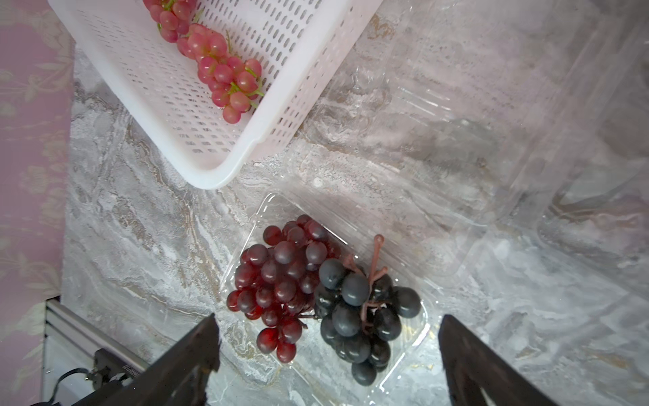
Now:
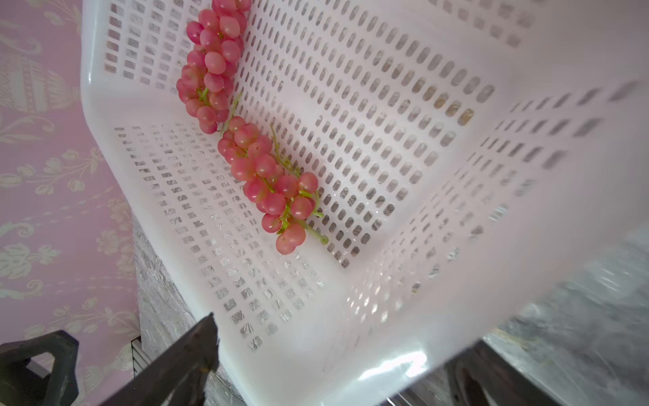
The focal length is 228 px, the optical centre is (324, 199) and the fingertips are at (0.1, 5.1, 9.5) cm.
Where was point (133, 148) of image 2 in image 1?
[97, 30]
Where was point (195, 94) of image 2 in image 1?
[160, 1]
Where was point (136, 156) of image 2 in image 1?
[101, 36]
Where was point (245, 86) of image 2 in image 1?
[206, 5]
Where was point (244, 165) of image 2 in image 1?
[200, 42]
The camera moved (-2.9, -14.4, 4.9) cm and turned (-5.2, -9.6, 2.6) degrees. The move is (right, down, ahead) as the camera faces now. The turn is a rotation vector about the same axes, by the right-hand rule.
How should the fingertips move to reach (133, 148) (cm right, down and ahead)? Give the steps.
Match in image 1: (97, 30)
Lens distortion: small, but non-square pixels can throw off triangulation
Depth ≈ 22.7 cm
Right of the camera ≈ -19.0 cm
Down from the camera ≈ -4.7 cm
From the fingertips = (right, down, depth) − fingertips = (-19.0, -4.7, 22.7) − (0.1, 5.1, 9.5) = (-19.1, -9.8, 13.2) cm
Would the fingertips close on that exact spot? no
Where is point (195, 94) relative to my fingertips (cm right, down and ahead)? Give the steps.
Match in image 1: (160, 1)
Lens distortion: small, but non-square pixels can throw off triangulation
Depth ≈ 24.8 cm
Right of the camera ≈ -14.1 cm
Down from the camera ≈ -10.6 cm
From the fingertips = (right, down, depth) − fingertips = (-14.1, -10.6, 24.8) − (0.1, 5.1, 9.5) = (-14.2, -15.7, 15.3) cm
Would the fingertips close on that exact spot? no
